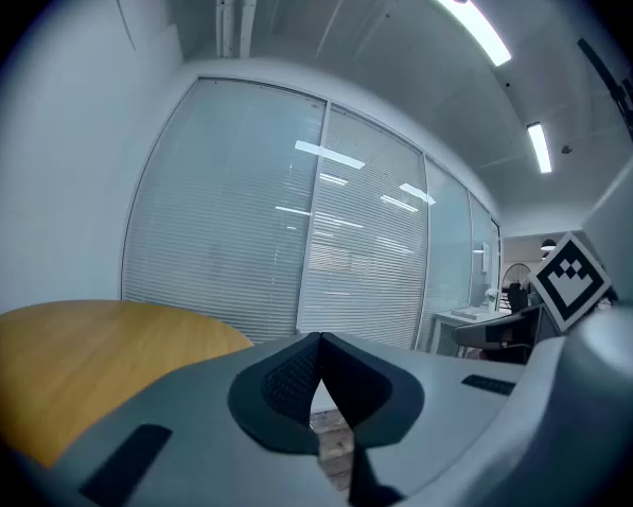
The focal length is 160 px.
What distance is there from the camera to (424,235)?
120.5 cm

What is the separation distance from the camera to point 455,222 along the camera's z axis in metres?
1.405

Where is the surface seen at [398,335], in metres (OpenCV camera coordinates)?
(0.601, 0.612, 1.028)

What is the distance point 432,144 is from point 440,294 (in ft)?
5.416

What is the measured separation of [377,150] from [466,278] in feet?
5.624

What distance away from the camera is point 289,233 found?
83.2cm

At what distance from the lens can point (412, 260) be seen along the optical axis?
1127 millimetres

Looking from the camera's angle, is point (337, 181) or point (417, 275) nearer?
point (337, 181)

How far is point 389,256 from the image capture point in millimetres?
1046

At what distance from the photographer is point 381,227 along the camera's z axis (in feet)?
3.402

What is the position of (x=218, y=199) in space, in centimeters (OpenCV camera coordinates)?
(-49.5, -27.1, 72.4)

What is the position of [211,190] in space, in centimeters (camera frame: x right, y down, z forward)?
(-54.0, -32.3, 71.3)

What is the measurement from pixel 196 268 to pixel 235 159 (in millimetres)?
611

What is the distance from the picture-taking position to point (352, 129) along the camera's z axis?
3.445ft

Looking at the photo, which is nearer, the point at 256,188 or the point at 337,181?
the point at 256,188

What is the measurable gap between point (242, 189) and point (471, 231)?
8.219 feet

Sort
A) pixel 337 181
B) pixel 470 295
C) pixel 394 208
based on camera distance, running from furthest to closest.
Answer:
pixel 470 295, pixel 394 208, pixel 337 181

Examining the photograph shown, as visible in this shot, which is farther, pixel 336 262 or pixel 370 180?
pixel 370 180

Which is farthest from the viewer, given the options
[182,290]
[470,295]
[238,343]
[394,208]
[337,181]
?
[470,295]

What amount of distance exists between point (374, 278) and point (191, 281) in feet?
3.367

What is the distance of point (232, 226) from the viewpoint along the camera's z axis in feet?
2.426

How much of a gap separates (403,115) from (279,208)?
1748 mm

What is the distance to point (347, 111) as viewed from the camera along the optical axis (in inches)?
41.28
